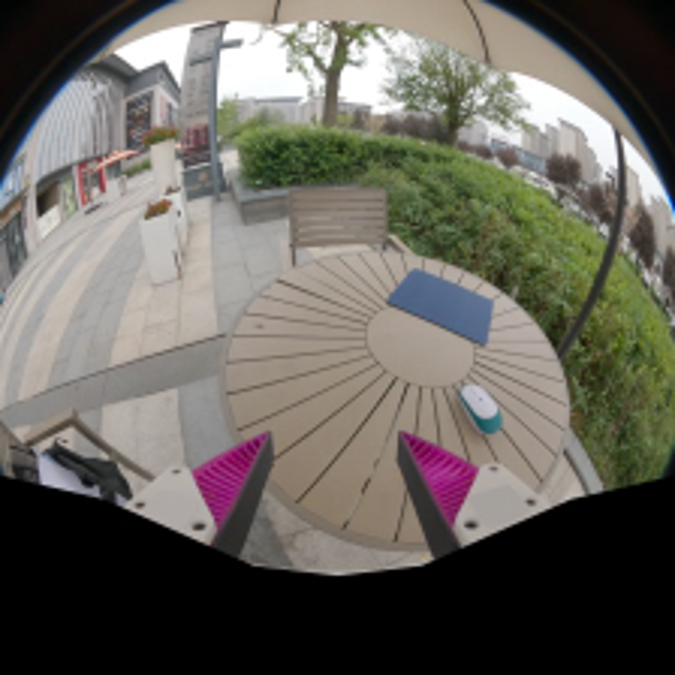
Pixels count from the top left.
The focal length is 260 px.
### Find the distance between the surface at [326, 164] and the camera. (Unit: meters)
2.91 m.

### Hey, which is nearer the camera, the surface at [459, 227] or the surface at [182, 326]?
The surface at [182, 326].

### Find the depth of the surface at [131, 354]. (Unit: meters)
1.36 m.

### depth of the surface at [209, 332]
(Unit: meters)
1.57 m.

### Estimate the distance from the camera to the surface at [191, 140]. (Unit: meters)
3.03 m.

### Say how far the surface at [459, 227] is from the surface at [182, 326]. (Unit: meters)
2.34 m.

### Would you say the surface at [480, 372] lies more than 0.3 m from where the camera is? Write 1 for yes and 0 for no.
1

